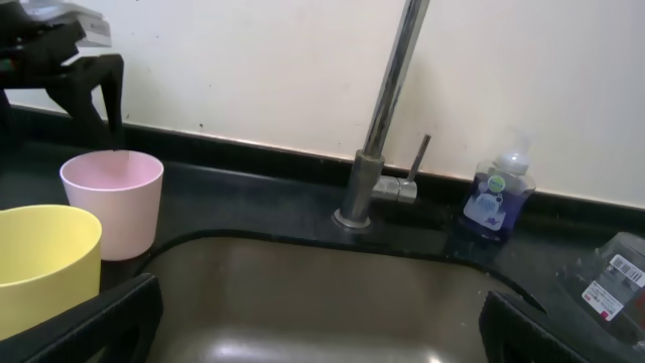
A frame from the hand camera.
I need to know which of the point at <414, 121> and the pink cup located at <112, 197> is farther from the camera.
The point at <414, 121> is deeper.
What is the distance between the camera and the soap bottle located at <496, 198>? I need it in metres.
0.434 metres or so.
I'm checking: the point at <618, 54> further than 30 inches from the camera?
no
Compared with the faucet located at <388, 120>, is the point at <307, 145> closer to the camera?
no
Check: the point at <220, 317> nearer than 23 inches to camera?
yes
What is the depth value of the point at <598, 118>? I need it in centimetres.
Roughly 49.6 centimetres from the viewpoint.
